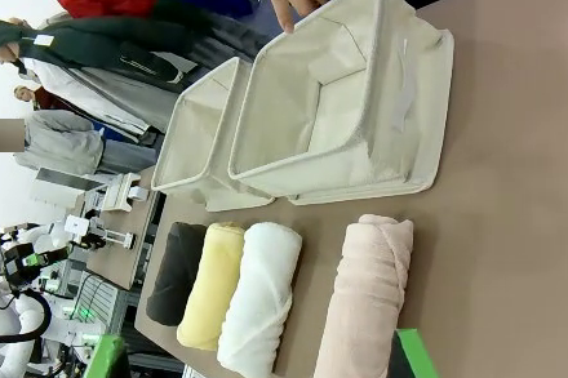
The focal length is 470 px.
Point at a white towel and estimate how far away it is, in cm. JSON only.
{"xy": [262, 298], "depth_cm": 61.5}
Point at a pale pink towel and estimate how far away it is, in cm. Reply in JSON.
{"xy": [372, 278], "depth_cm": 45.9}
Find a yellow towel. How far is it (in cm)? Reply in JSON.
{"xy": [217, 279], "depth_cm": 75.2}
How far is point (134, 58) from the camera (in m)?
2.031
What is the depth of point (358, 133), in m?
0.437
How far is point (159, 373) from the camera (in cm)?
215.1
